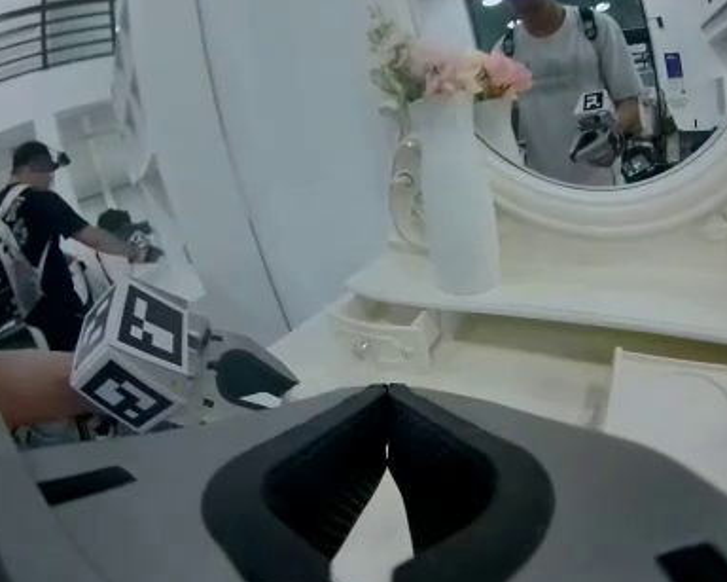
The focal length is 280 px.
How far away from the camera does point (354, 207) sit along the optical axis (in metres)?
0.596

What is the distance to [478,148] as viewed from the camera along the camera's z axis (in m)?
0.288

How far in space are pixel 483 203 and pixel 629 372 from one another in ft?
0.752

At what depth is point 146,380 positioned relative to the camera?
0.530 ft

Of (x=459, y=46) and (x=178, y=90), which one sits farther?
(x=178, y=90)

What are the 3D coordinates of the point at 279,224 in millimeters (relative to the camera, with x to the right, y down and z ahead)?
(-266, -202, 867)

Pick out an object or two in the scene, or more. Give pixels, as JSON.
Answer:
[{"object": "person", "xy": [40, 249]}]

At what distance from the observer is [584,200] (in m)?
0.272

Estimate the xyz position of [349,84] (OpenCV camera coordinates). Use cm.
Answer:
(-3.2, -37.3, 43.9)

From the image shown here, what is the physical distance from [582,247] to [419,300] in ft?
0.734

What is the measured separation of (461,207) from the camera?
1.015 ft

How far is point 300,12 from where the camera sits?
0.420 m

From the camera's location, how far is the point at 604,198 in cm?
25.8

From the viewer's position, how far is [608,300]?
249 millimetres

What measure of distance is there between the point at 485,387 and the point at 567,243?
209mm

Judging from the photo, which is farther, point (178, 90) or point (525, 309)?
point (178, 90)

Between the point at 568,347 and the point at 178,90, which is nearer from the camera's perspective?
the point at 568,347

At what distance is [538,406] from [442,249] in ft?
0.704
